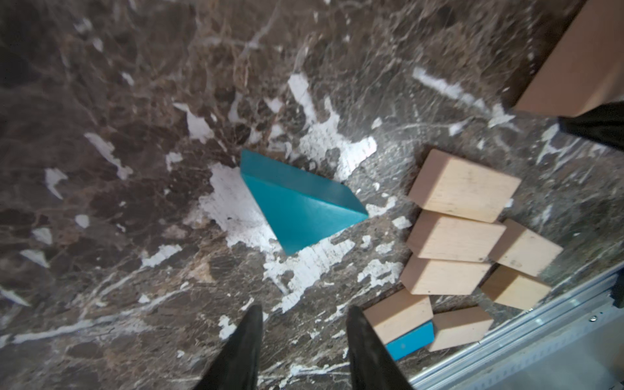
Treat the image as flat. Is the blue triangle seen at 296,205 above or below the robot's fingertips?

above

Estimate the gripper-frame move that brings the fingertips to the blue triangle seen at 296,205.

left: 0.3 cm, then up: 4.6 cm, then forward: 1.2 cm

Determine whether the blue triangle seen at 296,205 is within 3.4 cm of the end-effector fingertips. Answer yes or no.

no

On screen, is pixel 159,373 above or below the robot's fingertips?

below

